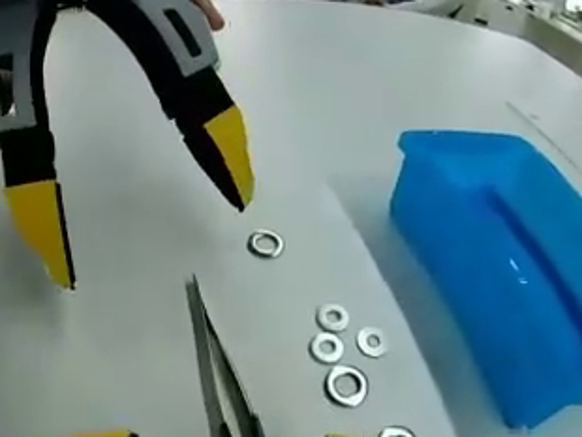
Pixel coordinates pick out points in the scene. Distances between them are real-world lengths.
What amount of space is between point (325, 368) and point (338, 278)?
0.052m

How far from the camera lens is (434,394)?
0.158 m

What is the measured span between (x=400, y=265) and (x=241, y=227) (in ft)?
0.299

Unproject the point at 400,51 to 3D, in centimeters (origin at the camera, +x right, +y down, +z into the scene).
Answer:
(16.2, -24.0, 52.0)

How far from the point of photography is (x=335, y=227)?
9.00 inches

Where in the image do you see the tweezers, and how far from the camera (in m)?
[233,409], 0.142 m

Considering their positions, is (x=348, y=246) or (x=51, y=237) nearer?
(x=51, y=237)

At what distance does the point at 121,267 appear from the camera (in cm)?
18.6

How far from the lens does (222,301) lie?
0.181 metres

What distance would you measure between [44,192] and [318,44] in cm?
43.6

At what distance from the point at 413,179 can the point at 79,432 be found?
0.672 feet

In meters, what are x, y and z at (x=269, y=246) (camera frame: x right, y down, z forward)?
(-0.011, 0.015, 0.210)

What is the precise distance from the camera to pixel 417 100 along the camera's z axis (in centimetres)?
38.9

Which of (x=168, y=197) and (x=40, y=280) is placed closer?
(x=40, y=280)

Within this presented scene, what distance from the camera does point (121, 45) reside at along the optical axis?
430 mm

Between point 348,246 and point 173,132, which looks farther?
point 173,132

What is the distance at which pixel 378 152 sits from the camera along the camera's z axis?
0.298m

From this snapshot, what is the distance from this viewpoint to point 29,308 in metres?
0.158
